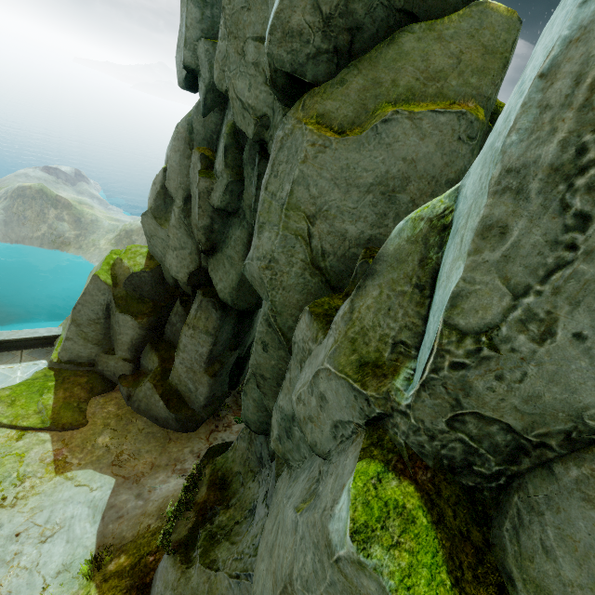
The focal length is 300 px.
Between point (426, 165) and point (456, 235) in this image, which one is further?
point (426, 165)

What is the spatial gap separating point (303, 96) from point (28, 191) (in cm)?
5483

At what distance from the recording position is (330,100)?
4.39 m

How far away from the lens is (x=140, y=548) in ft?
30.3

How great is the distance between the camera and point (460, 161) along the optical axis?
407cm

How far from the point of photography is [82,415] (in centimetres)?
1358

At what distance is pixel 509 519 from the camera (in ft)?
5.64

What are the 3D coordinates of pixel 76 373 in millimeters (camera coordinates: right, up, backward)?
(-11208, -3846, -15102)

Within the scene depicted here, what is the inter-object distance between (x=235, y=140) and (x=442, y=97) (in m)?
6.62

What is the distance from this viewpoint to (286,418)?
13.7 ft

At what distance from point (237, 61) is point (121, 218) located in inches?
2344

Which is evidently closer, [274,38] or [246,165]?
[274,38]

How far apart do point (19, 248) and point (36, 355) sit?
3608 cm

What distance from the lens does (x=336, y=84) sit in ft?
14.4

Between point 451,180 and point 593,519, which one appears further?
point 451,180

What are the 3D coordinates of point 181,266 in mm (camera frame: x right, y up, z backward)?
(-5088, 1369, -13078)

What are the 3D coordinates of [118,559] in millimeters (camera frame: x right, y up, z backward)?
(-5616, -8213, -9336)

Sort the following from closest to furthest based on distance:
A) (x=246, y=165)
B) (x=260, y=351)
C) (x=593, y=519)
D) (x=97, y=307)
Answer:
(x=593, y=519) → (x=260, y=351) → (x=246, y=165) → (x=97, y=307)

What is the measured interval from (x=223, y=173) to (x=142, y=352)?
432 inches

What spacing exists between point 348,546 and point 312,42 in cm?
559

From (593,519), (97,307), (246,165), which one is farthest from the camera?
(97,307)

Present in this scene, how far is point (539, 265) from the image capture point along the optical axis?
4.99 feet

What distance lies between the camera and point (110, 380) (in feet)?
52.1
